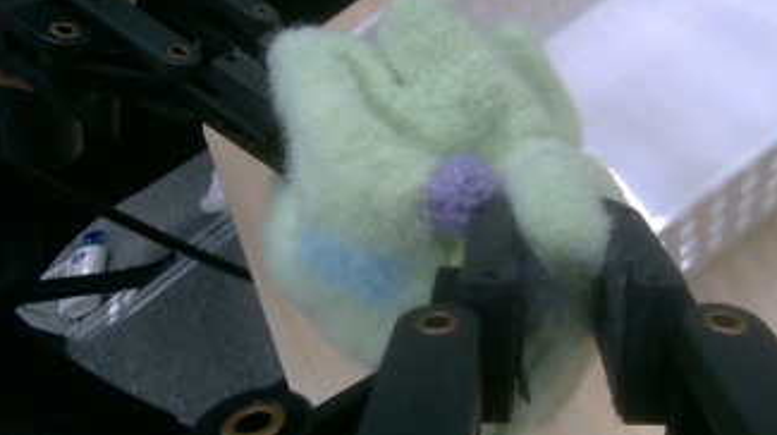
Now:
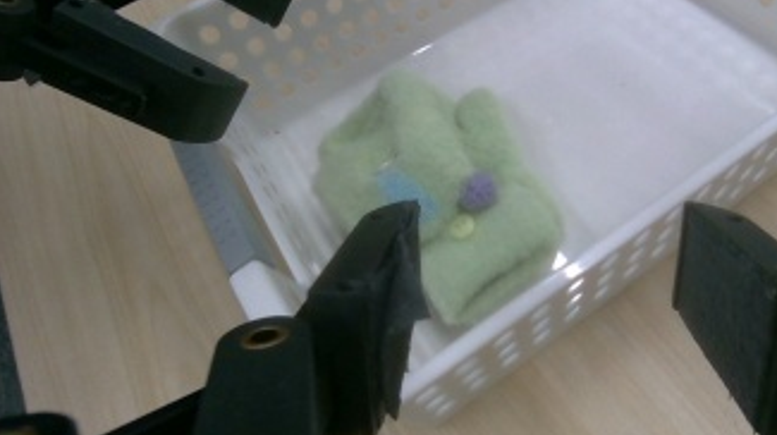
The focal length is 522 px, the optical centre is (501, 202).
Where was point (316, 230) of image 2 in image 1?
hidden
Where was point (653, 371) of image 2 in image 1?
out of view
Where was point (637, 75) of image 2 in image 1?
[762, 31]
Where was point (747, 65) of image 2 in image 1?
out of view
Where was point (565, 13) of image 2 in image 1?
out of view
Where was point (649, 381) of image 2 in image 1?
out of view
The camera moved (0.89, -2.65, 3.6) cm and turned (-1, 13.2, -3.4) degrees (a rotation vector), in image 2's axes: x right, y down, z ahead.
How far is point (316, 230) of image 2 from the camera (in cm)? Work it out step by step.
In image 1: hidden, so can't triangulate
Depth by eye: about 26.1 cm
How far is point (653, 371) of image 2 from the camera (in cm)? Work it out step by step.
In image 1: out of view, so can't triangulate
Depth by eye: about 20.9 cm
